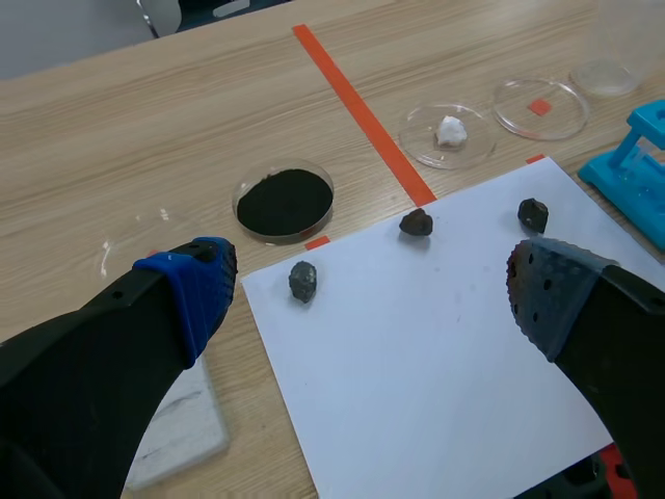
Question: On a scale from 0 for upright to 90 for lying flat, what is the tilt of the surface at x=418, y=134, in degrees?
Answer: 90°

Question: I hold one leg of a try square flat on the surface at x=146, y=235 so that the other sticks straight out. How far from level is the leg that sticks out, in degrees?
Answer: 90°

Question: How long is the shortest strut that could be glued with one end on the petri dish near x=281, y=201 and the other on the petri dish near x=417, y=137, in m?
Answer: 0.08 m

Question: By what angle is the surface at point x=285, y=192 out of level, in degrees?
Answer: 2°

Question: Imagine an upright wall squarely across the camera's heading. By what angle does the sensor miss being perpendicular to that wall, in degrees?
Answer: 34°

